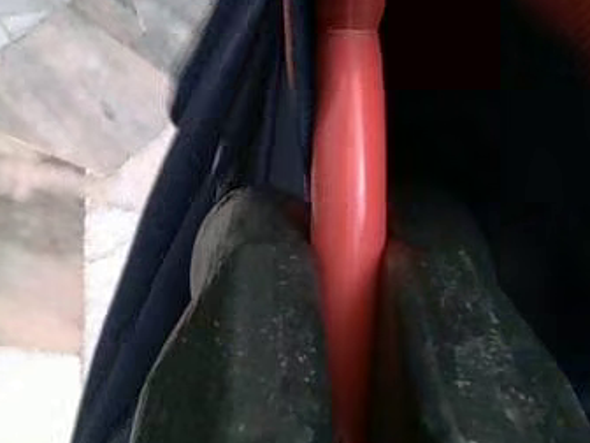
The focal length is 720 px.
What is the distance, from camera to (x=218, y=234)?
0.08 m

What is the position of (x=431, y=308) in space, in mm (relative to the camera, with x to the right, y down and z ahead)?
(12, 8, 66)

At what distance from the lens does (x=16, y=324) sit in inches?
34.13

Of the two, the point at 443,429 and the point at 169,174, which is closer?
the point at 443,429

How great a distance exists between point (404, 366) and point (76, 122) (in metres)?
1.08

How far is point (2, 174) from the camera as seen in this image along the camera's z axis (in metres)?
0.99

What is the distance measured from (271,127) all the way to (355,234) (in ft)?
0.21

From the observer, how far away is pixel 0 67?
1.12 metres

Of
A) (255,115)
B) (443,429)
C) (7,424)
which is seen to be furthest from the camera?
(7,424)

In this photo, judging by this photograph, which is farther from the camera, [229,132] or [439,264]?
[229,132]

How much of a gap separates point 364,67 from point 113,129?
3.427ft

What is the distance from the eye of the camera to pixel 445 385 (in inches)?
2.33

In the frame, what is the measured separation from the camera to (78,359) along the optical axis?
85.4 cm

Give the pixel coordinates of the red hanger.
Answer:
[348, 104]

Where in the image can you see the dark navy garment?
(539, 192)

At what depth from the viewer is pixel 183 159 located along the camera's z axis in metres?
0.15

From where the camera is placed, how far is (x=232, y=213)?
0.08 metres

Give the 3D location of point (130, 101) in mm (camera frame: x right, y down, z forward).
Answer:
(-266, -195, 1123)
